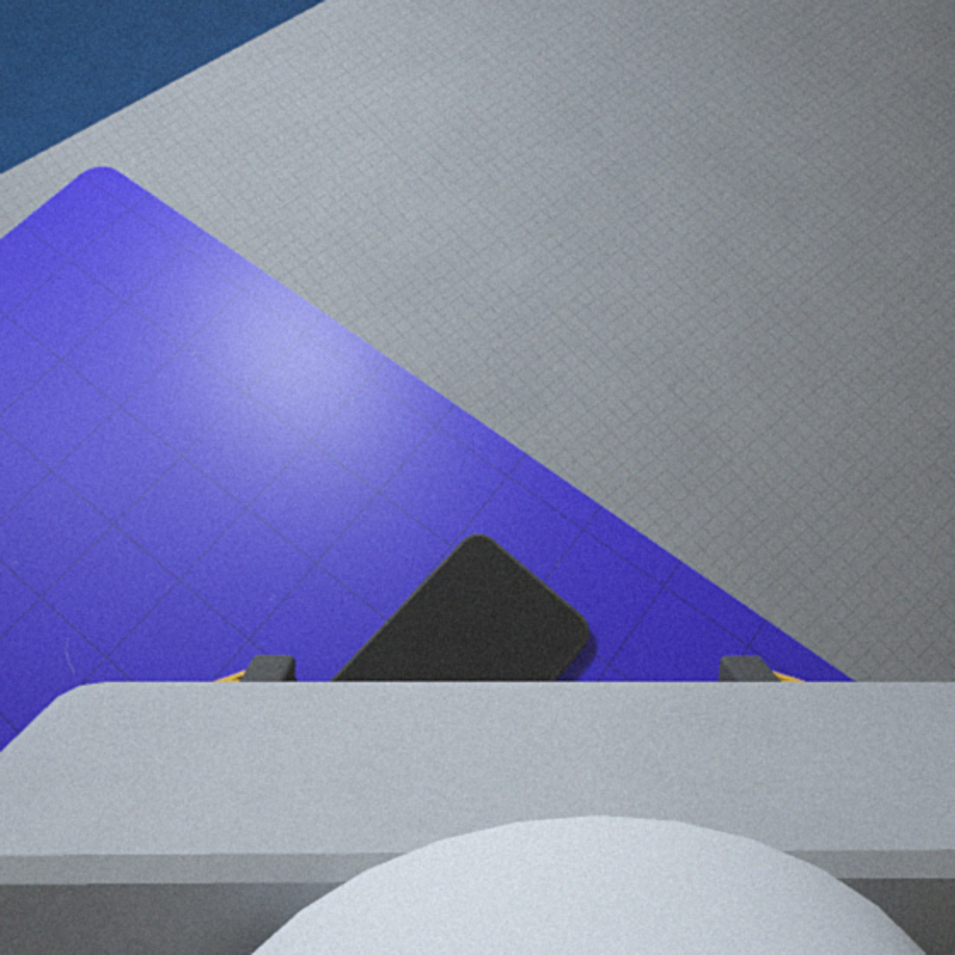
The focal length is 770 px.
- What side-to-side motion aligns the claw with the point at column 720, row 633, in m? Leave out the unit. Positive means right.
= +0.115
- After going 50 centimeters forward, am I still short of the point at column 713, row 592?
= No
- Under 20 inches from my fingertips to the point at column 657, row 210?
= Yes
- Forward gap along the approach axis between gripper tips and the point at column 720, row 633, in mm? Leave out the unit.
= 207
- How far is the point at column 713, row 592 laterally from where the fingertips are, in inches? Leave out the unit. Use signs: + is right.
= +4.5
